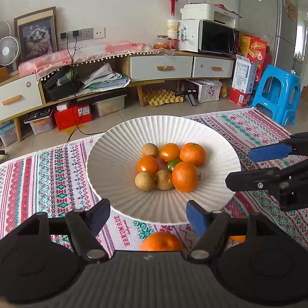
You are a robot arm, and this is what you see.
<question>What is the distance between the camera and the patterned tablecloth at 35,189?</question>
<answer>approx. 23.0 centimeters</answer>
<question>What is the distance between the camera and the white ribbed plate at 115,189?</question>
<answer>approx. 20.4 centimeters</answer>
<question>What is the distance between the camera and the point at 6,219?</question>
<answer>approx. 18.1 centimeters</answer>
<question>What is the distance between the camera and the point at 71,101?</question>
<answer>approx. 95.3 centimeters</answer>
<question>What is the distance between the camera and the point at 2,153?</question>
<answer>approx. 74.5 centimeters</answer>
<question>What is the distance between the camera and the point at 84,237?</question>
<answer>approx. 6.9 centimeters</answer>
